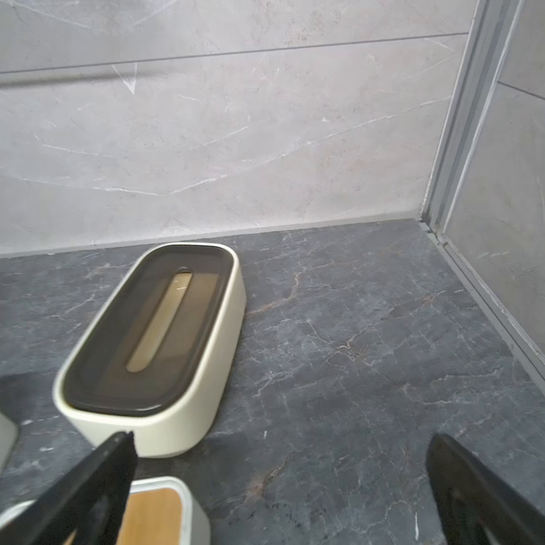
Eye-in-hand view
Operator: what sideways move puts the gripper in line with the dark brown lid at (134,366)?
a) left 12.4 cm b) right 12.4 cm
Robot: a
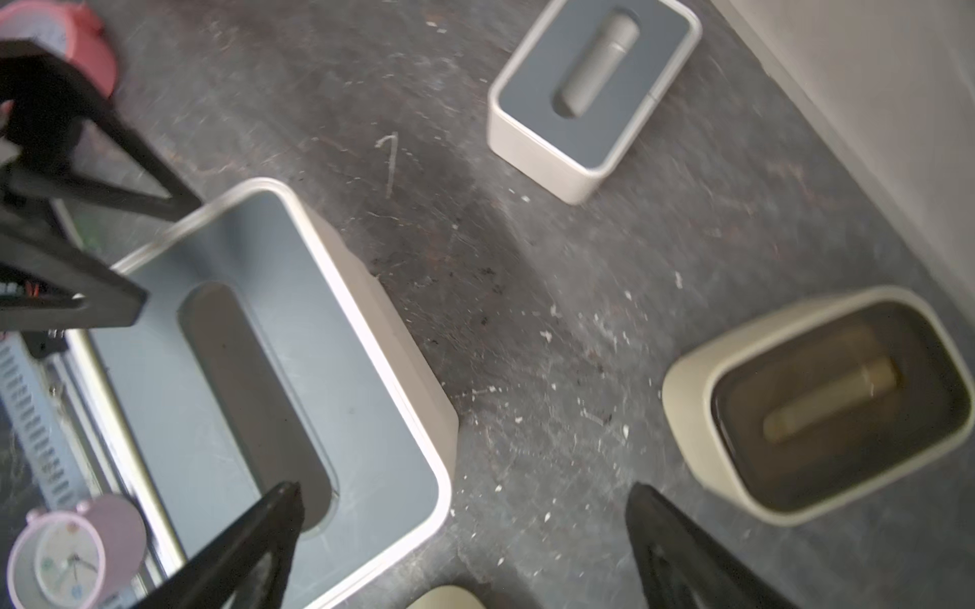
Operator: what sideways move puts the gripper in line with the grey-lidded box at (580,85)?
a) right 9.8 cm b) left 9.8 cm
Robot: a
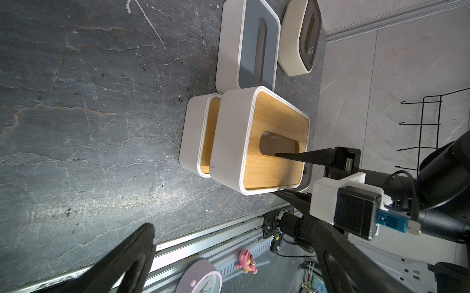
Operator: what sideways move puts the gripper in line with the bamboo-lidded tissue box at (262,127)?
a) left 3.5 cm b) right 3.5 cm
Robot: b
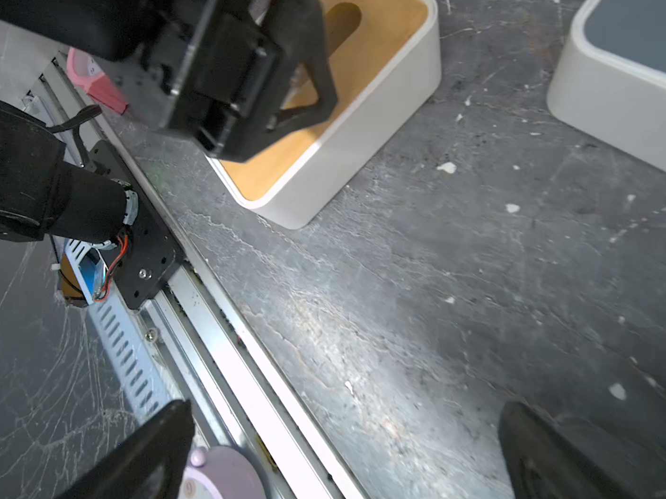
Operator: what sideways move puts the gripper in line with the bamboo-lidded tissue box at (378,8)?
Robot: Right 1.6 cm
